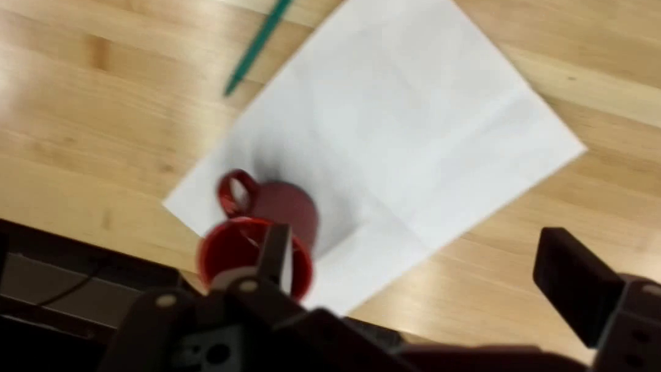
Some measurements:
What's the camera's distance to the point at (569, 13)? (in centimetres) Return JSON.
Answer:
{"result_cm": 32.2}
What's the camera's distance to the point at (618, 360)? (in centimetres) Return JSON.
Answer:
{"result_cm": 8.2}
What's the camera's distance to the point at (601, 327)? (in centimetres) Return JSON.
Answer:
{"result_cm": 12.5}
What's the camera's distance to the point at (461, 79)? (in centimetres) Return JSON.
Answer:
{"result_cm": 34.9}
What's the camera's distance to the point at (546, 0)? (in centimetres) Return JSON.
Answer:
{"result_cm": 32.1}
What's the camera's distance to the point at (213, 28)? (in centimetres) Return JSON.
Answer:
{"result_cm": 35.6}
